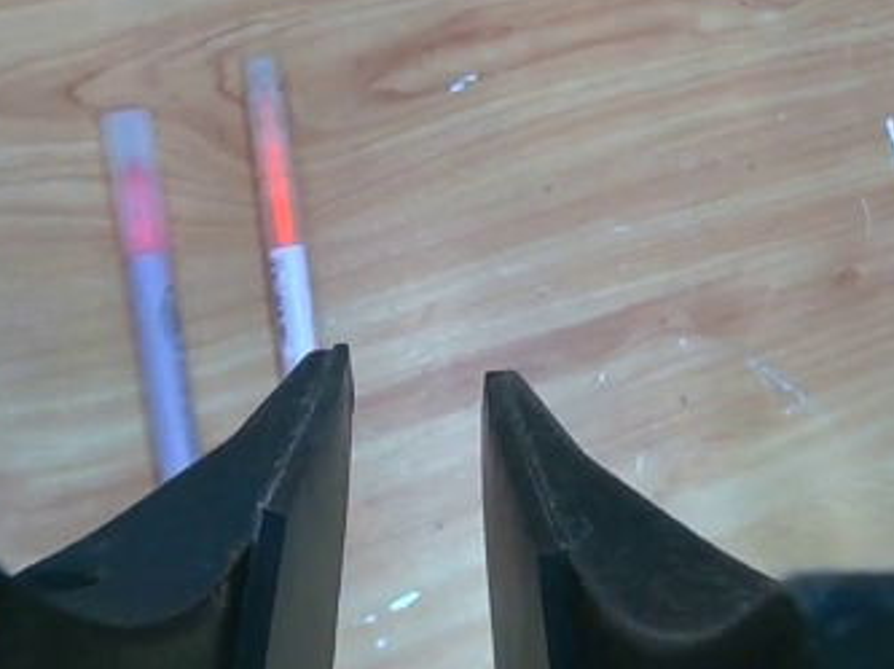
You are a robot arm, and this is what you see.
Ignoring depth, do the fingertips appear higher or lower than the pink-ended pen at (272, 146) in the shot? Lower
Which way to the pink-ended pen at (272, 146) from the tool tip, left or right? Left
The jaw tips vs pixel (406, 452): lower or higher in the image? Higher
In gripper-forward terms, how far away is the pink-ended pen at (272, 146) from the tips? About 128 millimetres
